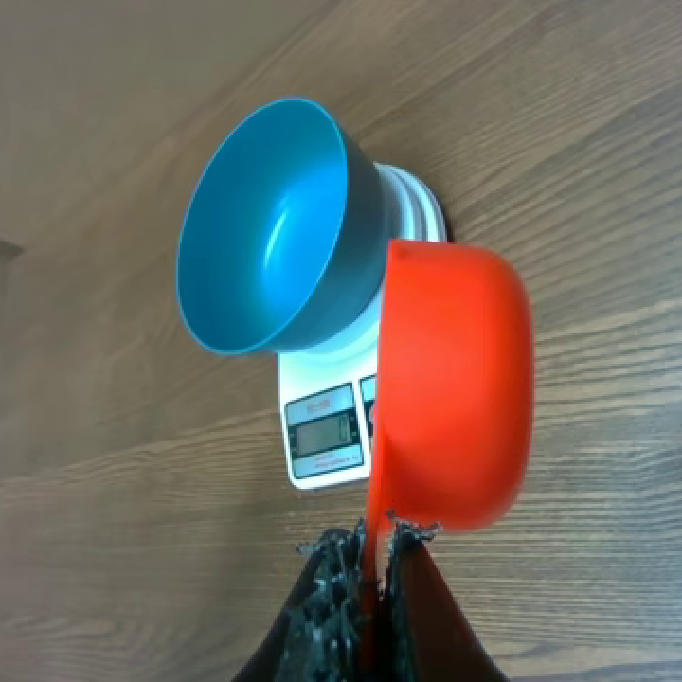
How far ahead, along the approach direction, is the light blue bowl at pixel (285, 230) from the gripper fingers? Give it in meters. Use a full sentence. In the gripper's forward direction, the gap from the tips to the light blue bowl at pixel (285, 230) measures 0.378 m.
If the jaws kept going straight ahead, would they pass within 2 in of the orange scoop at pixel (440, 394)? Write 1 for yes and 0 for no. 1
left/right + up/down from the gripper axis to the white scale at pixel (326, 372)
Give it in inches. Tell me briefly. Move 1.7 in to the left and 5.0 in down.
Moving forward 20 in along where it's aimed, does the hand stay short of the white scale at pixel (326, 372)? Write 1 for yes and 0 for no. 0
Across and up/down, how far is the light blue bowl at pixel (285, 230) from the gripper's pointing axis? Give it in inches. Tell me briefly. It's 3.1 in to the left and 1.8 in down.
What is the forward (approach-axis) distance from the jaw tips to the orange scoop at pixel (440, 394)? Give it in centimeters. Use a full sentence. The forward distance from the fingertips along the tool axis to the orange scoop at pixel (440, 394) is 1.0 cm.
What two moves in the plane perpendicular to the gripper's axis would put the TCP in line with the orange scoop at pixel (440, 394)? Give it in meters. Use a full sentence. Move the gripper 0.008 m to the right and 0.025 m up.
